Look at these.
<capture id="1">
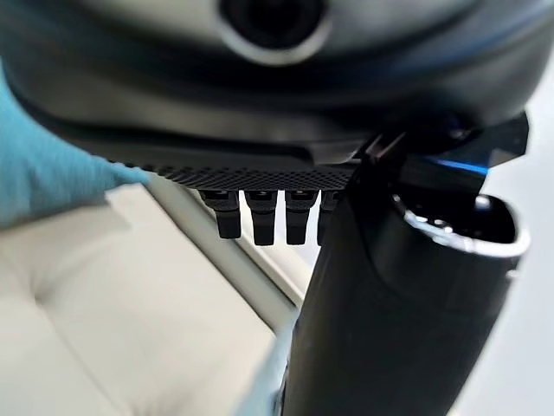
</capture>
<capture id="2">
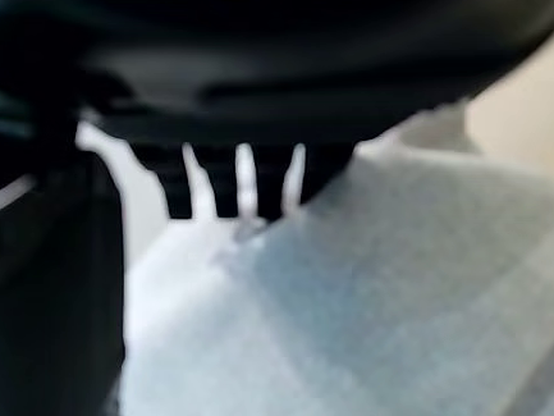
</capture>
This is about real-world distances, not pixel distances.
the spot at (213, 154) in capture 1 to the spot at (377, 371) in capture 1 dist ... 6.8 cm.
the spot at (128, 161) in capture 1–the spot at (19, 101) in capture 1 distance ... 2.5 cm.
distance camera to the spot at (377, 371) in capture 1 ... 6.5 cm.
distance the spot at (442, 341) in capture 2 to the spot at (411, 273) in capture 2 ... 2.7 cm.
